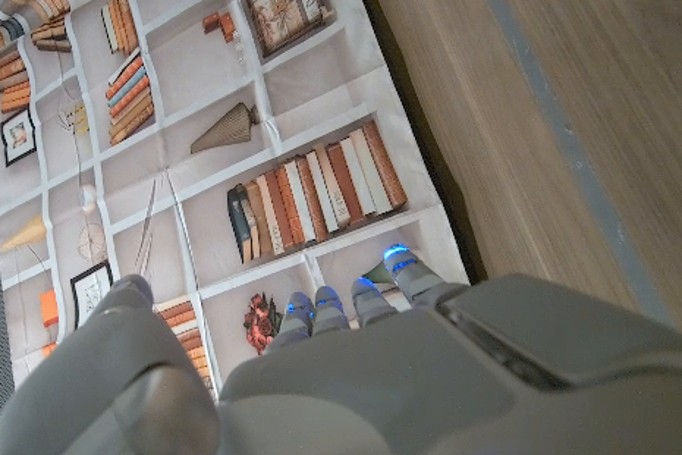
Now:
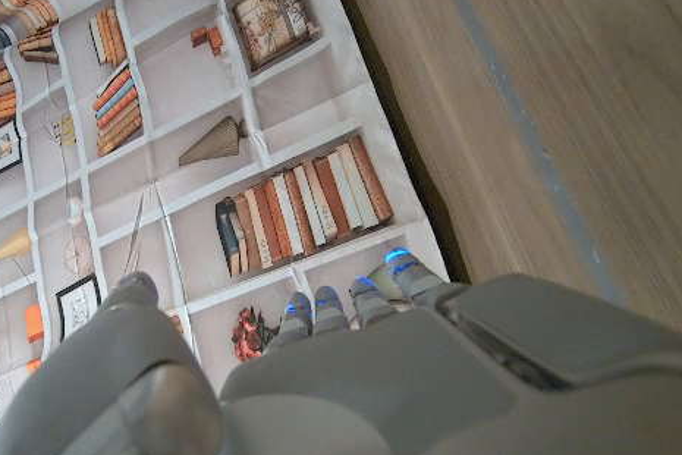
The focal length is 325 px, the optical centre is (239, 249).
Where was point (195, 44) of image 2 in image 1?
[207, 31]
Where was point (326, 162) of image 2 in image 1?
[339, 148]
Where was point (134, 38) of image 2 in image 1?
[146, 26]
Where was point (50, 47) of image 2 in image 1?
[63, 36]
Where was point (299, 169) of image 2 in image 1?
[312, 155]
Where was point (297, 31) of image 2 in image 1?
[310, 15]
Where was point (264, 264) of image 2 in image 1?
[276, 251]
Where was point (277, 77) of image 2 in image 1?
[290, 62]
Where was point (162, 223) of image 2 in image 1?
[174, 210]
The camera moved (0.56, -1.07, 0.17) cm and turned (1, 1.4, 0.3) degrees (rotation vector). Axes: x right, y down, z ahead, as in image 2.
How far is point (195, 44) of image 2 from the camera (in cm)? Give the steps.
In image 1: (207, 31)
Lens distortion: small, but non-square pixels can throw off triangulation
Depth by eye ≈ 62.0 cm
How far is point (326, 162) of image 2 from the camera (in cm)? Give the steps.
In image 1: (339, 148)
Lens distortion: small, but non-square pixels can throw off triangulation
Depth by eye ≈ 50.5 cm
